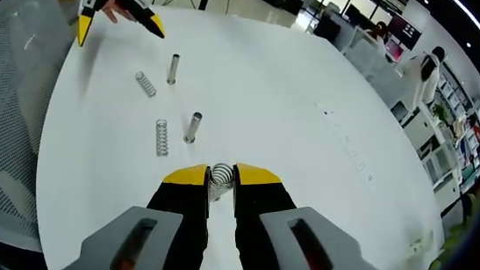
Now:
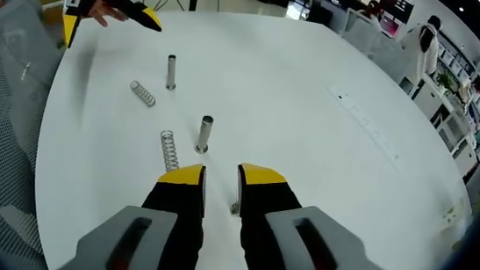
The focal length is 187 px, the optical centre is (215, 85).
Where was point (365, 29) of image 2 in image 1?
[368, 50]
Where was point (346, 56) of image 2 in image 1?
[343, 74]
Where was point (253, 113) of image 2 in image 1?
[240, 115]
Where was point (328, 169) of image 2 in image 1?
[300, 177]
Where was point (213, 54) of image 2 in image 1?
[214, 55]
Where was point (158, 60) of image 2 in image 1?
[163, 54]
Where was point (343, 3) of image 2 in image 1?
[353, 20]
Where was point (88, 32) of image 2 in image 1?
[100, 18]
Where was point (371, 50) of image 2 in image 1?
[371, 71]
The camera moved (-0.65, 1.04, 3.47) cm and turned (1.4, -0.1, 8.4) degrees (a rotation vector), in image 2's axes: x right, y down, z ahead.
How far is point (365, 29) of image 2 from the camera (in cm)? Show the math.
Match in image 1: (368, 50)
Lens distortion: too large to triangulate
Depth by eye ~ 78.5 cm
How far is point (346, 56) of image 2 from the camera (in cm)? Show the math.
Match in image 1: (343, 74)
Lens distortion: too large to triangulate
Depth by eye ~ 63.2 cm
